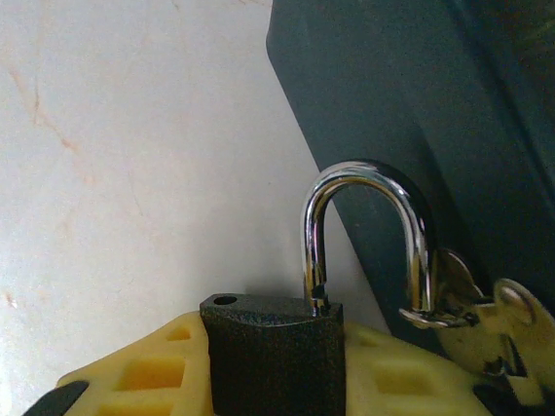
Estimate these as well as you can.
Question: How much distance separates the camera from the metal latch at (470, 307)?
Answer: about 6.1 cm

Question: I want to know how far the spot at (396, 227) is from the silvery shackle at (361, 180).
Answer: about 1.7 cm

Question: Tell me the distance from the viewpoint to the silvery shackle at (361, 180).
Answer: about 6.8 cm

Question: checking depth order, the spot at (38, 297) or the padlock at (275, 352) nearer the camera?
Answer: the padlock at (275, 352)

Question: Find the distance between the spot at (503, 322) and the camera.
Answer: about 5.5 cm

Question: How far is the spot at (23, 325) from me, looking through this camera?
Answer: about 9.7 cm

Question: Along the viewing direction, how far away is the spot at (121, 227)?
Answer: about 10.2 cm

Question: Depth to the spot at (336, 339), please.
Answer: about 7.4 cm

